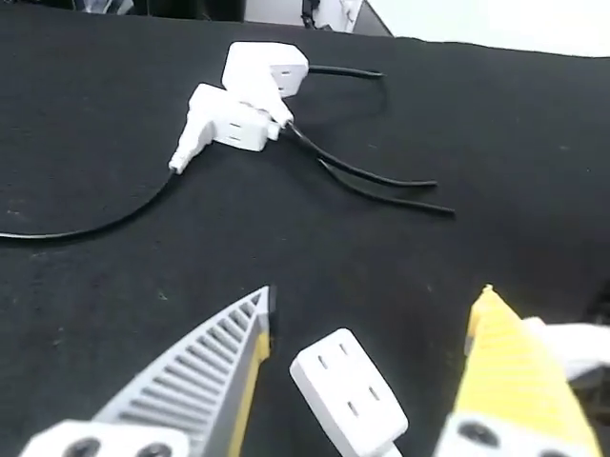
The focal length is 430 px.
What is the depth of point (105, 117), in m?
0.28
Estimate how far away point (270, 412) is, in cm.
19.2
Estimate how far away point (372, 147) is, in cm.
31.7
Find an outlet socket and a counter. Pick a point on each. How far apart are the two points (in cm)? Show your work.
Outlet socket: pixel (348, 390), depth ≈ 18.1 cm
Counter: pixel (115, 133), depth ≈ 27.2 cm
Offset in the image plane ≈ 18.5 cm
Depth offset = 27.2 − 18.1 = 9.1 cm
Straight-line distance = √(offset in the image plane² + depth offset²) = √(18.5² + 9.1²) = 20.6 cm
